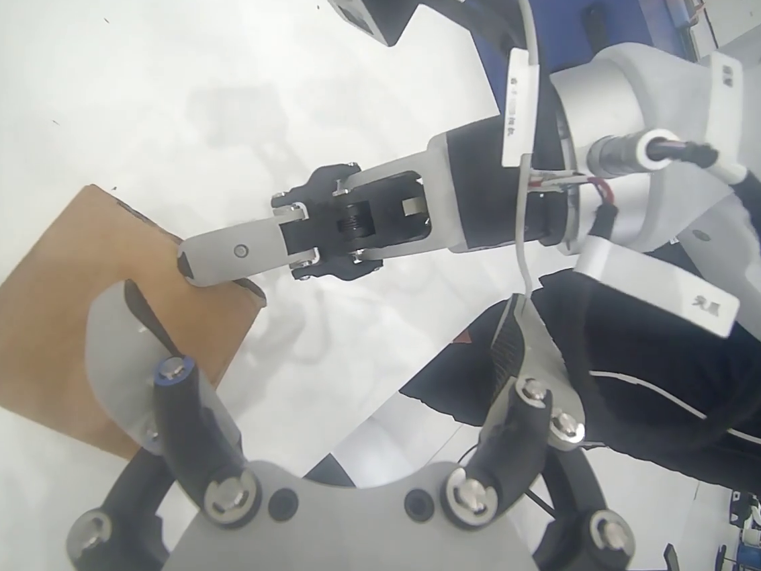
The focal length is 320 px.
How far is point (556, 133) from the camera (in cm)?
10.5
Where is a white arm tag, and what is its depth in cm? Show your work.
Pixel: (521, 86)
Edges: (516, 166), (525, 49)
Apparent span = sqrt((525 - 516)**2 + (166 - 49)**2) = 117 px
Actual span ~ 3.5 cm
Distance from the camera = focal length * actual span / apparent span = 320 * 3.5 / 117 = 9.6 cm
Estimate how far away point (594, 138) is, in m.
0.10
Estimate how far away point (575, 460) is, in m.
0.07
